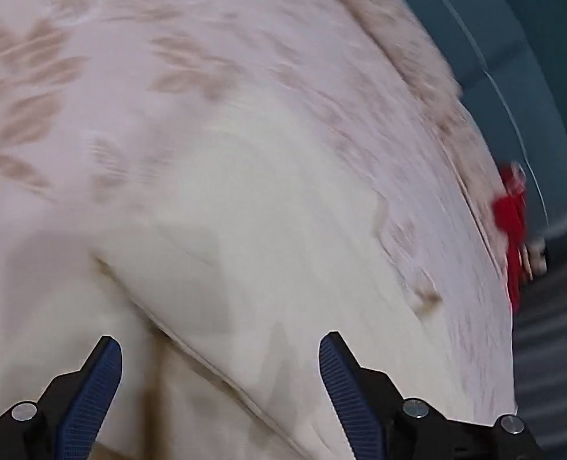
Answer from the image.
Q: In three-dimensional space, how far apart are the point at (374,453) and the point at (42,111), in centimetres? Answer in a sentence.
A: The 3D distance between the point at (374,453) and the point at (42,111) comes to 20.7 centimetres.
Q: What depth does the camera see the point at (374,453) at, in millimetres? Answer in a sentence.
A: Seen from the camera, the point at (374,453) lies at a depth of 72 millimetres.
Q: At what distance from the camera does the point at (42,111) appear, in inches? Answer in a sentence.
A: Along the camera's viewing axis, the point at (42,111) is 6.0 inches out.
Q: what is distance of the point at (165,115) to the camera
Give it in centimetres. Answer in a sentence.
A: Seen from the camera, the point at (165,115) lies at a depth of 22.4 centimetres.
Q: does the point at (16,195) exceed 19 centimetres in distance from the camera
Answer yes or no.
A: No.
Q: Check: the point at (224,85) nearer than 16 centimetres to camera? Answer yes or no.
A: No.
